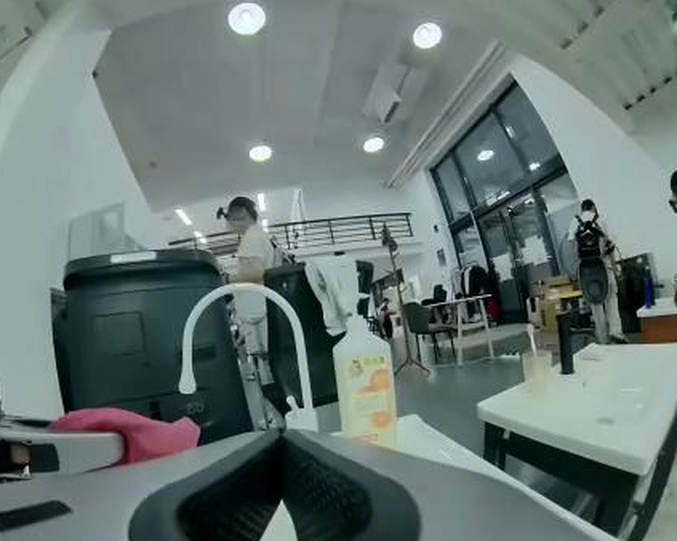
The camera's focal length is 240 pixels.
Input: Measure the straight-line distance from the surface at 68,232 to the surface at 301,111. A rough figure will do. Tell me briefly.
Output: About 5.2 meters, straight-line.
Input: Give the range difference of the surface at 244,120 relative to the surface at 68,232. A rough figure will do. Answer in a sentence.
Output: It's 3.6 meters farther away.
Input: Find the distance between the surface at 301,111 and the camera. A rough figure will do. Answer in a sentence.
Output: It's about 5.1 meters away.
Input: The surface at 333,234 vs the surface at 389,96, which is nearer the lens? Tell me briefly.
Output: Going with the surface at 389,96.
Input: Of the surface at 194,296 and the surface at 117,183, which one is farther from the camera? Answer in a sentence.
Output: It would be the surface at 117,183.
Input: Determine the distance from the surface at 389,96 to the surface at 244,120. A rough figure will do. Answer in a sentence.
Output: That's roughly 3.1 meters.
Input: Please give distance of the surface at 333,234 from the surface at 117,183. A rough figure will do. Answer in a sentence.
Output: I get 4.9 meters.
